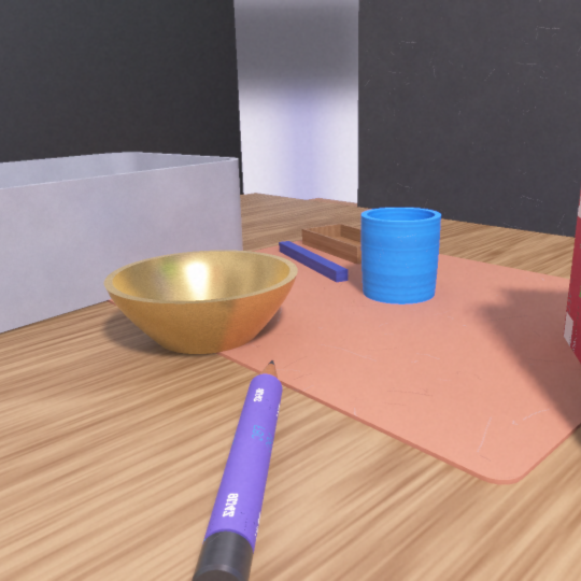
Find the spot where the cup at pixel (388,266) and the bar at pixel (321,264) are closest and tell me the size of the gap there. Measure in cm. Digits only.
2
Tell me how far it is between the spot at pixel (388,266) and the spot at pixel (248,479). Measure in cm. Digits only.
22
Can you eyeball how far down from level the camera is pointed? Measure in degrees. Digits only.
18
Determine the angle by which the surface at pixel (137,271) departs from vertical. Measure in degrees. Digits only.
21
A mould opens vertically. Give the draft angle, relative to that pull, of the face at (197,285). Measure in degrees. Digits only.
36
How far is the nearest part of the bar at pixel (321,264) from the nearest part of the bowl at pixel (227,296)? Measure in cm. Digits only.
8
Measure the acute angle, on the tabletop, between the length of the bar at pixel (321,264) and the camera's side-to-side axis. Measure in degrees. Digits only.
66
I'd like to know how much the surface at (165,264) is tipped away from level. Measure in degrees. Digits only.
69
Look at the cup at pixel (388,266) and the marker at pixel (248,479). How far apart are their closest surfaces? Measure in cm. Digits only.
13
